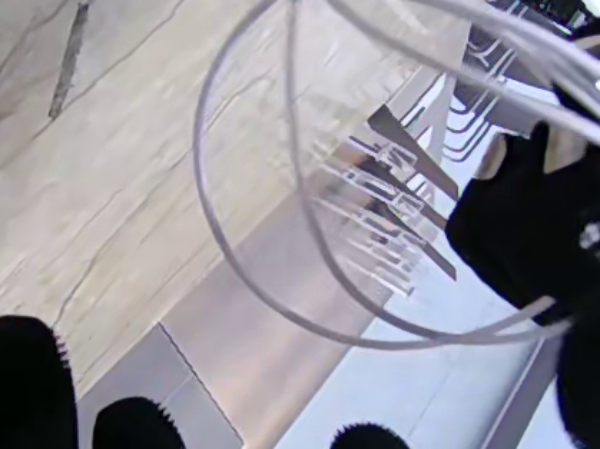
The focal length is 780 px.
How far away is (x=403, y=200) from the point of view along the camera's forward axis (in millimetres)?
942

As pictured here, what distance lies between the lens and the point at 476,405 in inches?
29.66

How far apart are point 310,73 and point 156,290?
0.189m

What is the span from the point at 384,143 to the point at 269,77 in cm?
52.2

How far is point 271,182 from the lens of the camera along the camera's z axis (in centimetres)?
65.4

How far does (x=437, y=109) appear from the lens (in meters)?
1.152

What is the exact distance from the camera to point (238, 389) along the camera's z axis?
650mm

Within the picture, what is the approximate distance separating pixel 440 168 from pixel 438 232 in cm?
14.8

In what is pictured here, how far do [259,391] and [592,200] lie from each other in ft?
1.737

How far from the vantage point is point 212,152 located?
0.485 metres

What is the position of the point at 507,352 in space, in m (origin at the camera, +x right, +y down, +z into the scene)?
(0.207, 0.132, 0.814)

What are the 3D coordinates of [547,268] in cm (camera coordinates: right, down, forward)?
(4.8, 0.9, 16.1)

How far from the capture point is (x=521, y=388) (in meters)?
0.789

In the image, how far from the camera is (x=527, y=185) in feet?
0.550

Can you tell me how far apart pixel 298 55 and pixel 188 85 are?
15.3cm

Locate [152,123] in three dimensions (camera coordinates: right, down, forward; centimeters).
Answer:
(-7.2, -4.8, 37.9)

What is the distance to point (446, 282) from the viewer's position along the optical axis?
2.831 ft

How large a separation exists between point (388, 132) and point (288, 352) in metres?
0.416
